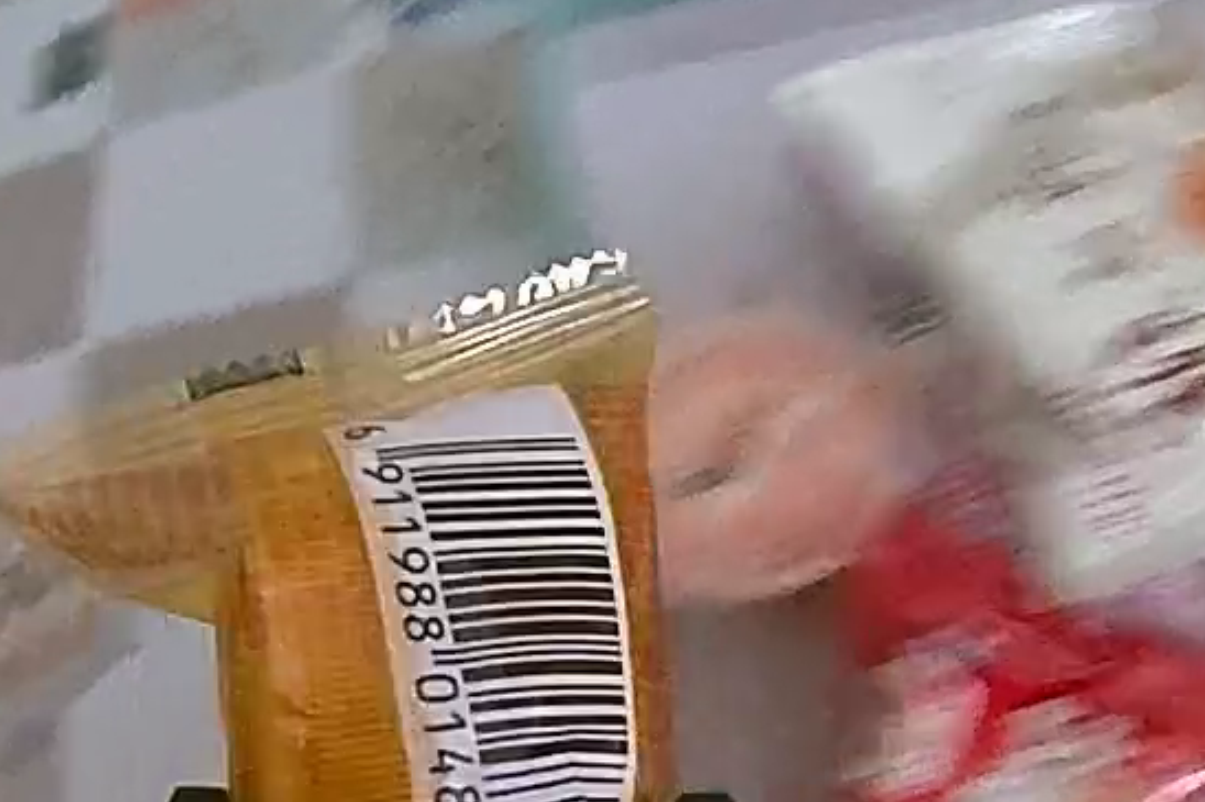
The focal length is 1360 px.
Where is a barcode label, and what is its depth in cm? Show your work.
Position in the image: (491, 543)
Edge pixels: (399, 697), (627, 650)
Apparent size = sqrt((627 - 399)^2 + (697 - 650)^2) = 233 px
Real size: about 2.1 cm
Distance from the camera = focal length * real size / apparent size = 1360 * 2.1 / 233 = 12.3 cm
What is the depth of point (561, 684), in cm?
11.7
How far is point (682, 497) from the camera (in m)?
0.20
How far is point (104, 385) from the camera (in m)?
0.29
